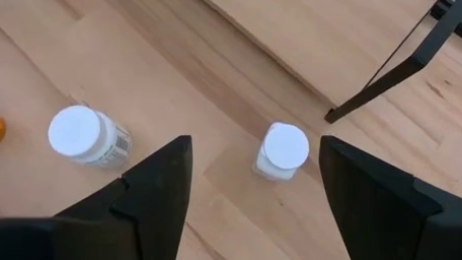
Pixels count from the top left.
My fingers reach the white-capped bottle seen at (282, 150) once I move 1 inch right, 4 inches down and 6 inches forward.
